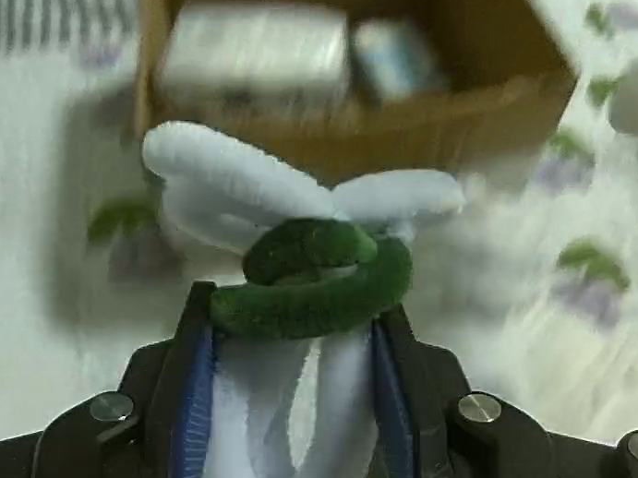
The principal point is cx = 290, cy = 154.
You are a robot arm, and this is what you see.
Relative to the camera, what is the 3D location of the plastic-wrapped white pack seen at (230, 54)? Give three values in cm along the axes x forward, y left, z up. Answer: (24.9, 2.6, 4.5)
